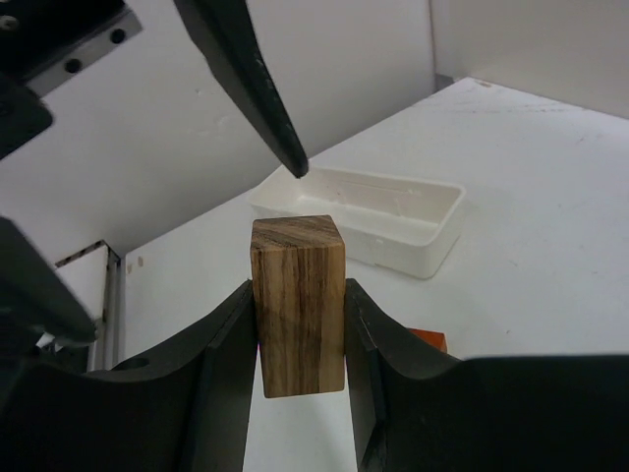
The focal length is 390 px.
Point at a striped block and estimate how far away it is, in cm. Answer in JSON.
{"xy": [295, 324], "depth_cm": 13.2}
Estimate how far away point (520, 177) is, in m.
0.477
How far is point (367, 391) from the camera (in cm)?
7.7
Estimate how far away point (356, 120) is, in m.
0.799
